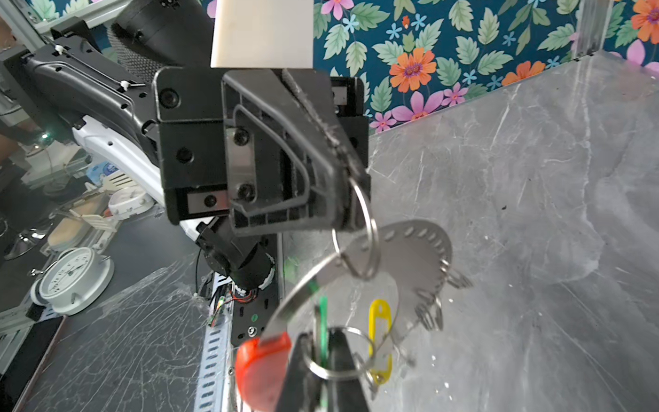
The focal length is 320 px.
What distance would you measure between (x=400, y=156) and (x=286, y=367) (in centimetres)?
57.0

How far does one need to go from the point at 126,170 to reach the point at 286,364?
1.230 ft

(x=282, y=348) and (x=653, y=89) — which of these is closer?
(x=282, y=348)

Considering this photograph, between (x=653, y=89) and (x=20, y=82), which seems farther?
(x=653, y=89)

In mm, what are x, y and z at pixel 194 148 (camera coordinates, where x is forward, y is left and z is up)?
(132, 58, 24)

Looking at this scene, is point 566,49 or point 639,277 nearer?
point 639,277

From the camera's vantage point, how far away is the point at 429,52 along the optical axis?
2.178 feet

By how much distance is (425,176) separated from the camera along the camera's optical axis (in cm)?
56.9

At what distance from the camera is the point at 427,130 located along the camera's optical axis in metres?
0.648

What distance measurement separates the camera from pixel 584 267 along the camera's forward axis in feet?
1.310

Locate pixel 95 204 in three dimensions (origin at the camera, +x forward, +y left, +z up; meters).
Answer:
(0.754, 0.567, 0.007)

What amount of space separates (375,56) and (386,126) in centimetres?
16.7

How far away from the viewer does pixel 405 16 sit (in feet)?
1.995

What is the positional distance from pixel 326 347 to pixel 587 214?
492 millimetres

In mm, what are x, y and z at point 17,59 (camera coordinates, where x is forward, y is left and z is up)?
(290, 309, 136)

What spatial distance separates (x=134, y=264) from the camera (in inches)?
25.08

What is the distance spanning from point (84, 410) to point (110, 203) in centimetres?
40.3

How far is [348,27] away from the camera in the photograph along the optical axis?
1.983 ft

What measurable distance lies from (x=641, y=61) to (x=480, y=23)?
0.990 ft

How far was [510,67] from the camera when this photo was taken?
713mm

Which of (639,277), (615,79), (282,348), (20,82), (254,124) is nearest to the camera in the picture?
(282,348)

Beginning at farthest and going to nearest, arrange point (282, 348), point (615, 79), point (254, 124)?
point (615, 79), point (254, 124), point (282, 348)

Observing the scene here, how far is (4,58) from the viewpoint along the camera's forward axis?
282 millimetres
